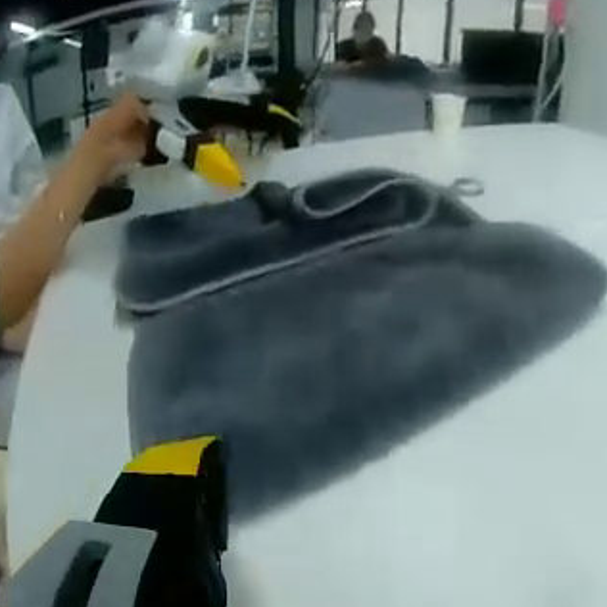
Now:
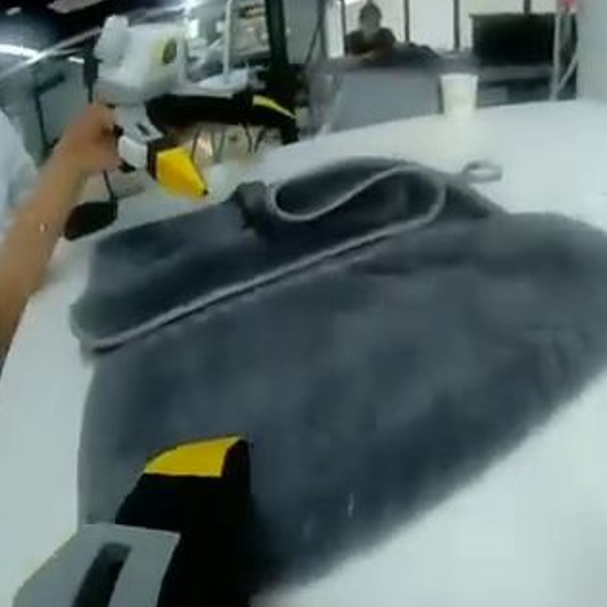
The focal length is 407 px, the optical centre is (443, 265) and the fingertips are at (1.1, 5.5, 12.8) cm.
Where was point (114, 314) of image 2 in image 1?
[152, 283]
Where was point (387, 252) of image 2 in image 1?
[388, 248]
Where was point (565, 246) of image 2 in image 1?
[531, 250]
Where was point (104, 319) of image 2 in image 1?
[143, 288]
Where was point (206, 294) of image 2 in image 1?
[239, 272]
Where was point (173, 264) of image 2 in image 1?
[205, 245]
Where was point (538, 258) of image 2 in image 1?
[510, 258]
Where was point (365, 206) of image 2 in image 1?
[371, 209]
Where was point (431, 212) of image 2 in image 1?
[423, 218]
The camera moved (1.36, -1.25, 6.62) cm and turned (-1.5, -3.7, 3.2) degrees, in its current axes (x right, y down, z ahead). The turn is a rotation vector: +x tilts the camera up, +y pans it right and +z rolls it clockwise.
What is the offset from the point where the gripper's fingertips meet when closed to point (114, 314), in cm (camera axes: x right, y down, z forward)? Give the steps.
Same point in image 1: (152, 283)
Lens distortion: too large to triangulate
Depth by eye ≈ 20.2 cm
Right of the camera ≈ -21.7 cm
Down from the camera ≈ 3.2 cm
From the fingertips = (right, down, depth) - fingertips = (-21.7, 3.2, 20.2) - (1.1, 5.5, 12.8) = (-22.8, -2.3, 7.4) cm
Between the fingers? no
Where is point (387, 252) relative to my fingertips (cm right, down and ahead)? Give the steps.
Same point in image 1: (388, 248)
Lens distortion: small
Corrected for the turn = (388, 248) rotated by (1.5, 3.7, -3.2) degrees = (413, 240)
Disparity in x = 413 - 387 = 26 px
Pixels from centre = 413 - 443 = -30 px
Depth = (focal length × move right - pixels from centre × move ahead) / disparity = (407 × 1.36 - (-30) × 6.62) / 26 = (553.52 - (-198.6)) / 26 = 752.12 / 26 = 28.9 cm
Right of the camera = (x - centre x) × depth / focal length = (387 - 443) × 28.9 / 407 = -4.0 cm
Down from the camera = (y - centre y) × depth / focal length = (252 - 265) × 28.9 / 407 = -0.9 cm
From the fingertips = (right, down, depth) - fingertips = (-4.0, -0.9, 28.9) - (1.1, 5.5, 12.8) = (-5.1, -6.4, 16.1) cm
Between the fingers? no
